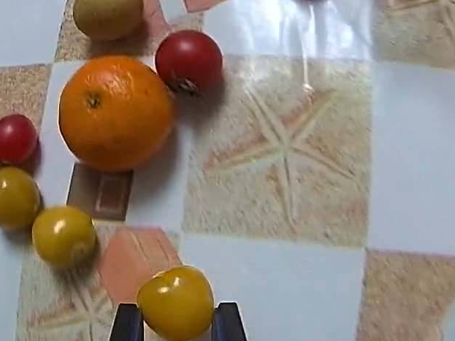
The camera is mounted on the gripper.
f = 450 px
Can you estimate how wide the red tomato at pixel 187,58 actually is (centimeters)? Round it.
2
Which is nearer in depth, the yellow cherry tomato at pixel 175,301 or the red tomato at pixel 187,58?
yellow cherry tomato
